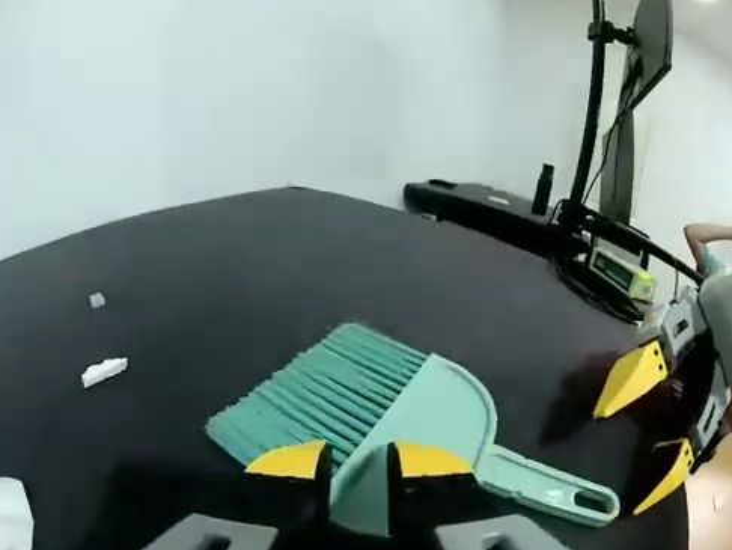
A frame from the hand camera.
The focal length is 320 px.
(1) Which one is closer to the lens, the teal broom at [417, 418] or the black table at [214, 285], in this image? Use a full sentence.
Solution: Of the teal broom at [417, 418] and the black table at [214, 285], the one in front from the camera's view is the teal broom.
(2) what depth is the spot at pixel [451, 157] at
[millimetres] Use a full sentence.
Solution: In this image, the depth of the spot at pixel [451, 157] is roughly 1338 mm.
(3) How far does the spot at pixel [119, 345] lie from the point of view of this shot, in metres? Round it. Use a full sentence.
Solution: The spot at pixel [119, 345] has a depth from the camera of 0.15 m.
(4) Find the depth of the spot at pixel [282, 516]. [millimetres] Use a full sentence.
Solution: The spot at pixel [282, 516] is at a depth of 59 mm.
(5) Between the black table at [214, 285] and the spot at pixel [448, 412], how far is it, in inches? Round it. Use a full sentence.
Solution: The distance separating the spot at pixel [448, 412] and the black table at [214, 285] is roughly 8 in.
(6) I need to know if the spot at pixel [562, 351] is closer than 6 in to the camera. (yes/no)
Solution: no
